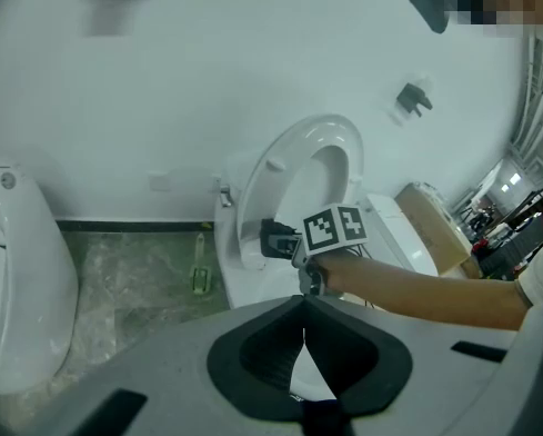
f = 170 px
Prompt: need distance the cardboard box at (430, 221) to point (188, 80)
In centimetres, please. Return JSON.
Response: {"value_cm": 175}

Prompt: I'd like to know which is nearer the camera: the cardboard box at (430, 221) or point (340, 98). Return JSON.
Response: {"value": "point (340, 98)"}

Prompt: what depth is point (188, 80) at
In centimetres, please. Return JSON.
Response: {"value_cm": 40}

